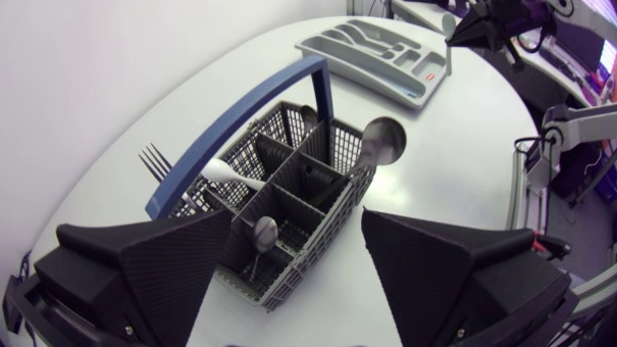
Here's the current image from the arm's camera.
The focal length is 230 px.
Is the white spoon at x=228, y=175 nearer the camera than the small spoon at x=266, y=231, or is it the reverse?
The nearer one is the small spoon.
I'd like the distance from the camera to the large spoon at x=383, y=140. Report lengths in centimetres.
It's 18.9 centimetres away.
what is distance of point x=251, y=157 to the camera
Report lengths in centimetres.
Roughly 31.1 centimetres from the viewpoint.
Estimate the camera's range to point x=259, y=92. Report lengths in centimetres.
16.5 centimetres.
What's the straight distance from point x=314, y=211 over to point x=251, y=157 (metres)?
roughly 0.131 metres
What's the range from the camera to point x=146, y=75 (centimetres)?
About 49.4 centimetres from the camera.
